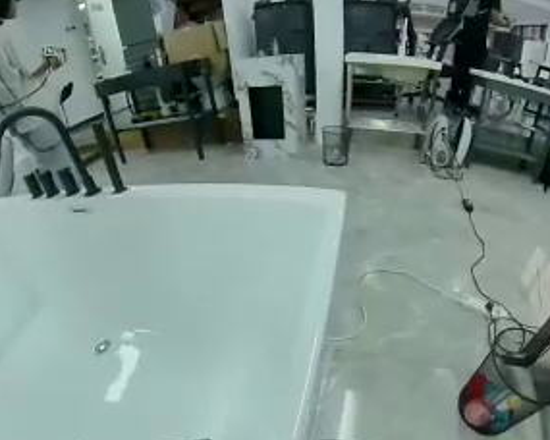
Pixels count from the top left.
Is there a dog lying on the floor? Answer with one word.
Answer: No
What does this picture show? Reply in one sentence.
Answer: It shows a white bathtub with dark taps in a cluttered workshop-like room with tables, cables and mesh bins.
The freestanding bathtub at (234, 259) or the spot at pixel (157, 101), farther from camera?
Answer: The spot at pixel (157, 101)
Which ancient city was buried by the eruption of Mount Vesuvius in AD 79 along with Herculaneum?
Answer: The Roman city of Pompeii was buried by the eruption.
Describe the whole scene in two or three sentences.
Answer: A large white tub with a dark curved faucet fills the lower left of the view, on a pale, shiny floor. Cables run across the floor on the right, near a dark mesh bin holding colourful items. Tables, cardboard boxes and a marble-patterned piece with a dark opening stand at the back, and people are partly visible near the top.
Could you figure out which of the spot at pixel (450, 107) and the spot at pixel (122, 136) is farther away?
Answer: The spot at pixel (122, 136)
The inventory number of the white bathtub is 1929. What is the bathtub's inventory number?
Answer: 1929
